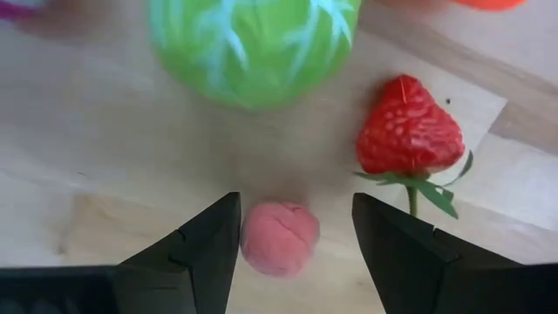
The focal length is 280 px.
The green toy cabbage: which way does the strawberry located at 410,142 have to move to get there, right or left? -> left
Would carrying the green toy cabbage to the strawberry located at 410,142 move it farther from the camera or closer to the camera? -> farther
